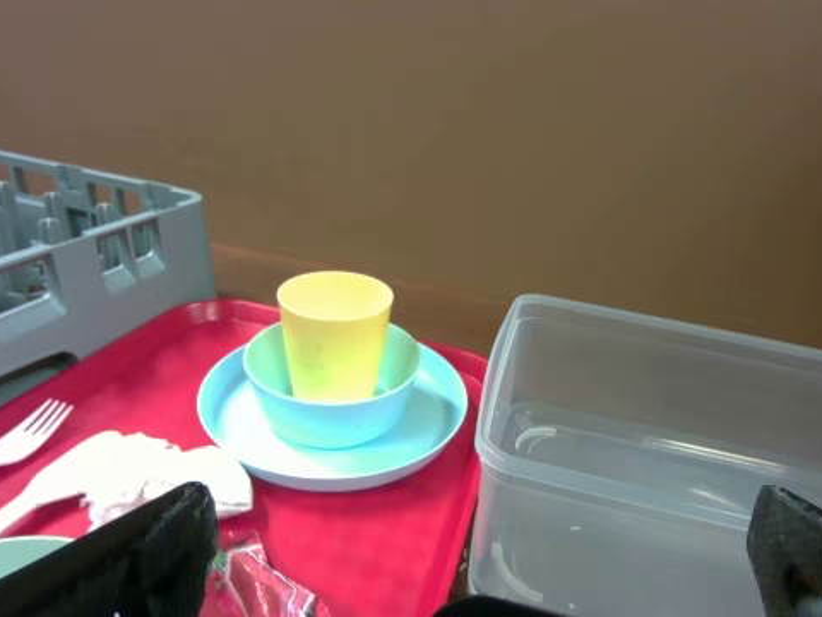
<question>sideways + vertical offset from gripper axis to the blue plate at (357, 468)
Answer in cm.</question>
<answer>Left by 7.9 centimeters, then down by 16.2 centimeters.</answer>
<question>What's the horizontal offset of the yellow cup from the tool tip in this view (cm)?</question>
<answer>Left by 10.1 centimeters.</answer>
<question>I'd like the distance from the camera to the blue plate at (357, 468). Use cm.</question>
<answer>34.3 centimeters.</answer>
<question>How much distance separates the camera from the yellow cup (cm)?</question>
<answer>37.1 centimeters.</answer>
